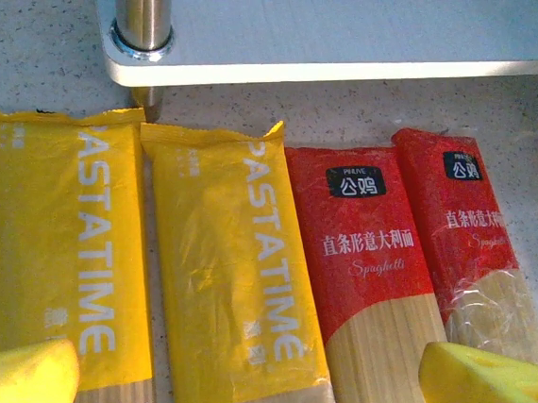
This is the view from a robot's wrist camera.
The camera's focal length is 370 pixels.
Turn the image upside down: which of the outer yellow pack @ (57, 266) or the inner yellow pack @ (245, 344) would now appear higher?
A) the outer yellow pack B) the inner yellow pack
B) the inner yellow pack
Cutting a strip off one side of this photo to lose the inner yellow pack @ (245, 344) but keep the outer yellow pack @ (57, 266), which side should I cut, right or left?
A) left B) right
B) right
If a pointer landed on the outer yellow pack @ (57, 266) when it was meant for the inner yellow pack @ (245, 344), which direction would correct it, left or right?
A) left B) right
B) right
